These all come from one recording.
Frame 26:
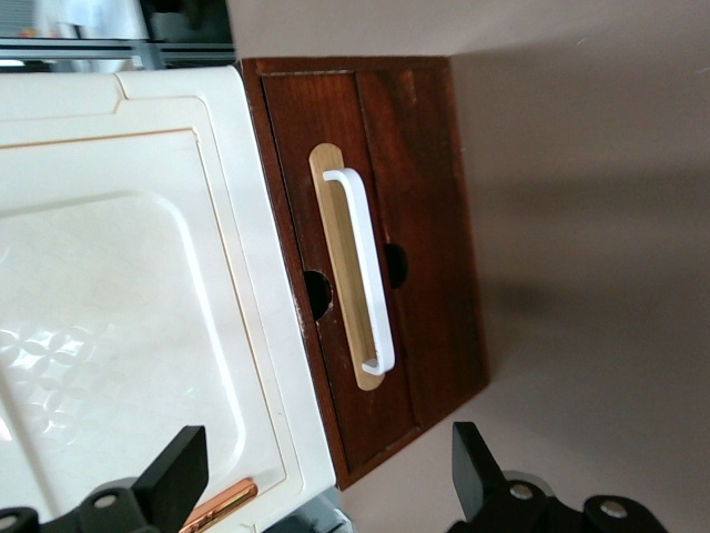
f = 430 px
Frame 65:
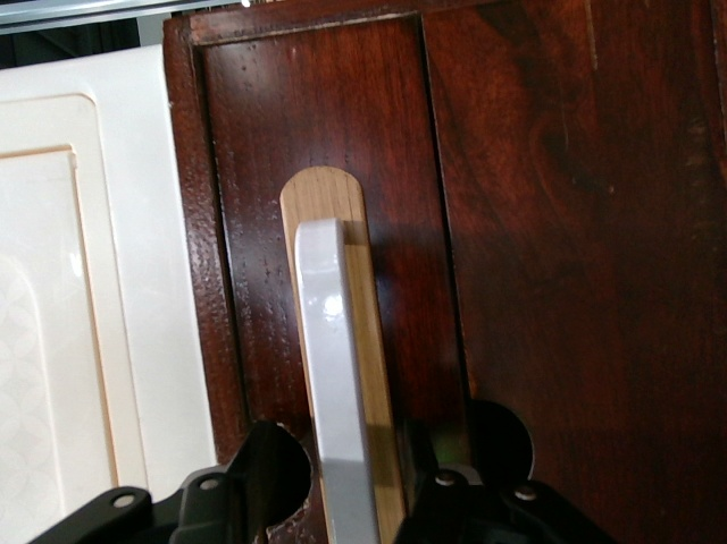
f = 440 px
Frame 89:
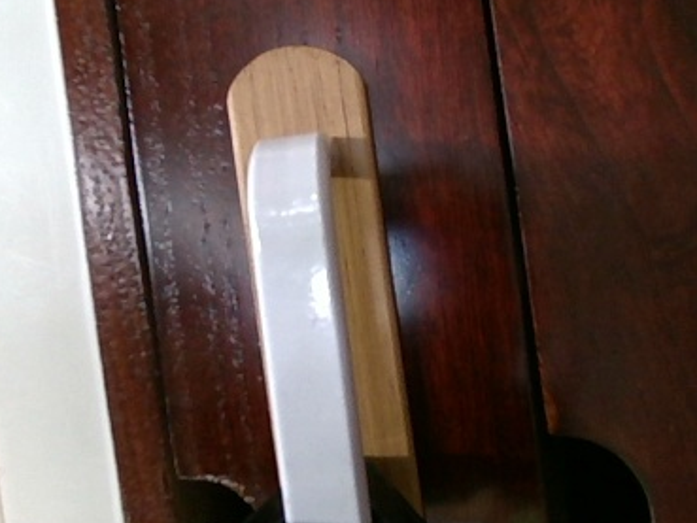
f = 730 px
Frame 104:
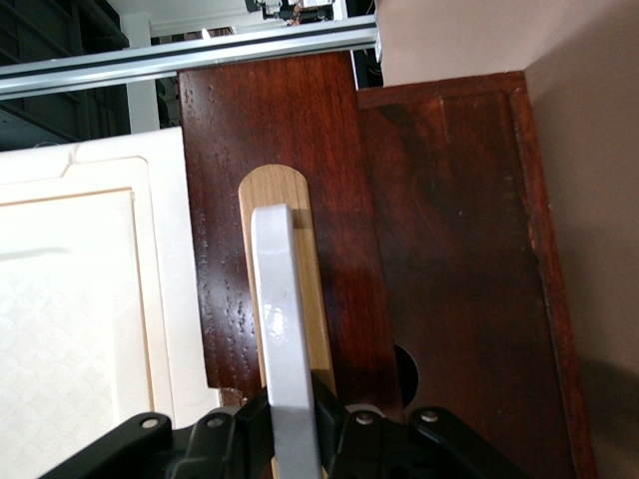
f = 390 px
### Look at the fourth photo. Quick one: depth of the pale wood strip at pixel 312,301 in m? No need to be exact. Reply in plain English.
Roughly 0.14 metres.

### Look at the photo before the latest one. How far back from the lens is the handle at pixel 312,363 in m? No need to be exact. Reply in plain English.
Roughly 0.13 metres.

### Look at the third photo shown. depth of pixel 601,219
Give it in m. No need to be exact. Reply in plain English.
About 0.15 metres.

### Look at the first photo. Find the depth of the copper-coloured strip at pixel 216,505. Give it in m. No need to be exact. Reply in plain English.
Approximately 0.30 metres.

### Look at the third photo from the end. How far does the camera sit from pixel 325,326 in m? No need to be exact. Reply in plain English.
Close to 0.13 metres.

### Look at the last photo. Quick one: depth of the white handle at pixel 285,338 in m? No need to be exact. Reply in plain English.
Estimated at 0.12 metres.

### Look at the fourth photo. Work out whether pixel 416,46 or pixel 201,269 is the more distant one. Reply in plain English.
Pixel 416,46 is the farther one.

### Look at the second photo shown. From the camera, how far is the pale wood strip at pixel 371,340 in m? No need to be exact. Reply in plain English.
Estimated at 0.15 metres.

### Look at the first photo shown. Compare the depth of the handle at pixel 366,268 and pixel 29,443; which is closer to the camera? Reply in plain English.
Pixel 29,443 is closer to the camera.

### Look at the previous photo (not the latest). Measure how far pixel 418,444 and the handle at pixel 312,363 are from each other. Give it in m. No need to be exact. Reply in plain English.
I'd say 0.05 metres.

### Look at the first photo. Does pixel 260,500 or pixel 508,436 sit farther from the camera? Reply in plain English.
Pixel 508,436.

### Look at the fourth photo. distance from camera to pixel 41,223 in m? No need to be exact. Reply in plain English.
Its depth is about 0.24 metres.

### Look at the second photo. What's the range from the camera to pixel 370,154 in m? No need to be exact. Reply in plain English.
0.15 metres.

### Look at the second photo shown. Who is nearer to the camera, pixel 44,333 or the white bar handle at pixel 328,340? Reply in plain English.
The white bar handle at pixel 328,340, I think.

